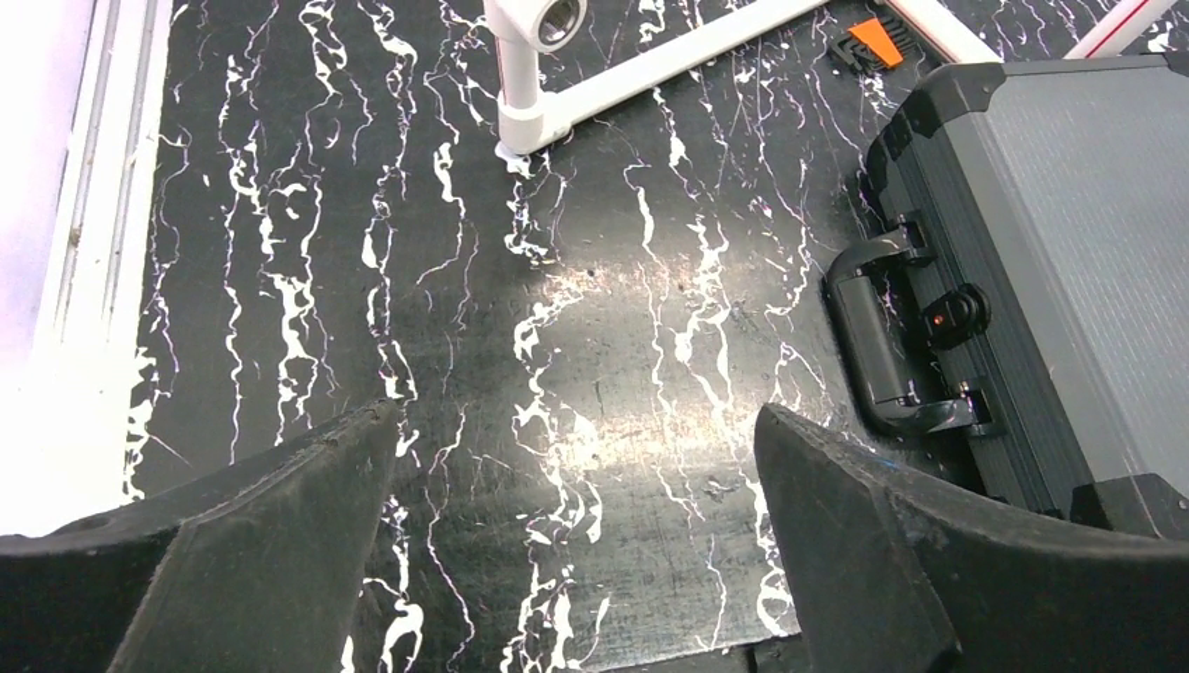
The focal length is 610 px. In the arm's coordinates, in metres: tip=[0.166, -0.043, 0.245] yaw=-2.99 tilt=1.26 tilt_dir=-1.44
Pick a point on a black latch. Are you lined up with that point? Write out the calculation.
Black latch: pixel (959, 311)
Spot straight below the gripper: (550, 517)
Gap right in the image ~ 0.249 m
Gap up in the image ~ 0.118 m
Image right, in the arm's axes = (cos(yaw), sin(yaw)) = (cos(-2.99), sin(-2.99)) = (-0.989, -0.151)
Image up, in the arm's axes = (-sin(yaw), cos(yaw)) = (0.151, -0.989)
Move = gap right * image right + gap up * image up = 0.249 * (-0.989, -0.151) + 0.118 * (0.151, -0.989) = (-0.228, -0.154) m
New position = tip + move = (0.166, -0.043) + (-0.228, -0.154) = (-0.062, -0.197) m
Length of the move = sqrt((-0.228)**2 + (-0.154)**2) = 0.275 m
Lined up (within 0.02 m)? 0.275 >= 0.02, so no
